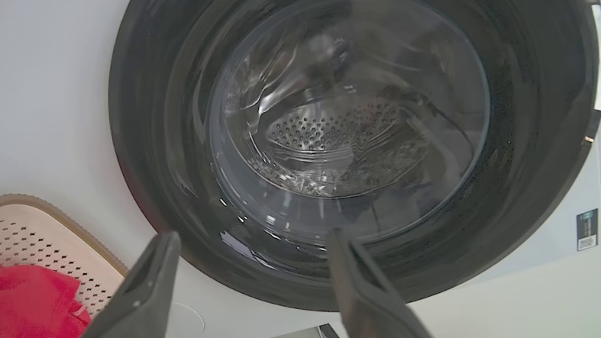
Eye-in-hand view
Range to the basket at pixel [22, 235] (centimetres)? Maybe 44.2 centimetres.
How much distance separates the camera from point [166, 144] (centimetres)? Approximately 44.6 centimetres.
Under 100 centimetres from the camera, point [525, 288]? No
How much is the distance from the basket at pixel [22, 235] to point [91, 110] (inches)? About 7.4 inches, straight-line.
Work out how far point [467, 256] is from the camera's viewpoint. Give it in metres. The depth is 0.499 metres.
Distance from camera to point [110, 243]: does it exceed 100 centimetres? No
